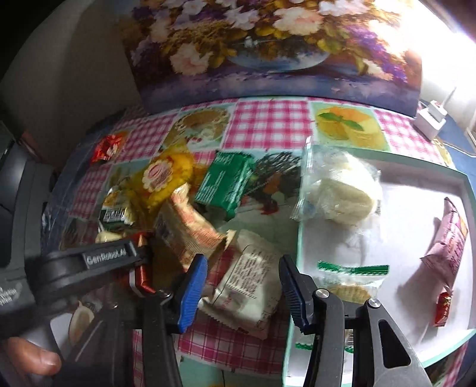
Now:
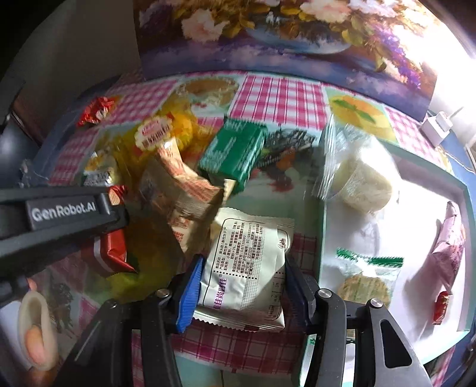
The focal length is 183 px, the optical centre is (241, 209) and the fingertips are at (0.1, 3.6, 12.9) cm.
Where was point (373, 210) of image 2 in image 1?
[355, 222]
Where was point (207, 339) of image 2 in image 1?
[210, 343]
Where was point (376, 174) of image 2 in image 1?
[351, 188]
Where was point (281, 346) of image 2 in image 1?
[272, 349]
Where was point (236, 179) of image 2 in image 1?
[225, 209]
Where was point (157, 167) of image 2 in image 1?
[171, 213]
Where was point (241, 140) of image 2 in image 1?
[229, 173]
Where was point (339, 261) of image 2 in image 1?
[321, 272]
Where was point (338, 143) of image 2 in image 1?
[315, 163]
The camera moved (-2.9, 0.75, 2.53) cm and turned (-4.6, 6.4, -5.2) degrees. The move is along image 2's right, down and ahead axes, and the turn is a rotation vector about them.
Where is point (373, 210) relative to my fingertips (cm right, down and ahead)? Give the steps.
Match in image 1: (355, 222)
Lens distortion: too large to triangulate
Depth by eye ≈ 12.8 cm
Right of the camera ≈ 11.5 cm
Down from the camera ≈ 0.0 cm
From the fingertips = (right, down, depth) − fingertips = (11.5, 0.0, 12.8) − (0.1, 3.6, 12.9) = (11.4, -3.6, -0.1) cm
Is that point where the fingertips would close? no
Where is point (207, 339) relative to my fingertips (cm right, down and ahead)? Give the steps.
Match in image 1: (210, 343)
Lens distortion: too large to triangulate
Depth by eye ≈ 11.7 cm
Right of the camera ≈ -2.7 cm
Down from the camera ≈ 10.4 cm
From the fingertips = (right, down, depth) − fingertips = (-2.7, 10.4, 11.7) − (0.1, 3.6, 12.9) = (-2.8, 6.8, -1.2) cm
Is that point where the fingertips would close? no
